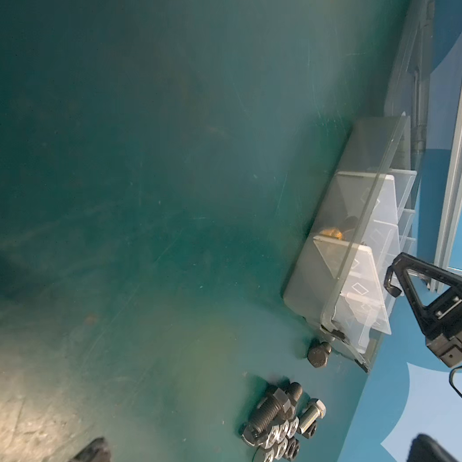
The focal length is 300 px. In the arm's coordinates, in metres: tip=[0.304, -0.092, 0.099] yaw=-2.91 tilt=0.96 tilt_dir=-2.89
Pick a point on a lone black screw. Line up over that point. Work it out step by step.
Lone black screw: pixel (318, 353)
Going straight down, the gripper lands at: (115, 332)
Offset right in the picture ~ 0.212 m
Offset up in the picture ~ -0.157 m
Picture right, in the arm's axes = (cos(yaw), sin(yaw)) = (cos(-2.91), sin(-2.91)) = (-0.973, -0.230)
Picture up, in the arm's axes = (-sin(yaw), cos(yaw)) = (0.230, -0.973)
Move = offset right * picture right + offset up * picture up = 0.212 * (-0.973, -0.230) + (-0.157) * (0.230, -0.973) = (-0.242, 0.104) m
Goal = tip + move = (0.304, -0.092) + (-0.242, 0.104) = (0.062, 0.012) m
Length of the move = sqrt((-0.242)**2 + 0.104**2) = 0.263 m
Lined up before moving (within 0.02 m)? 0.263 >= 0.02, so no
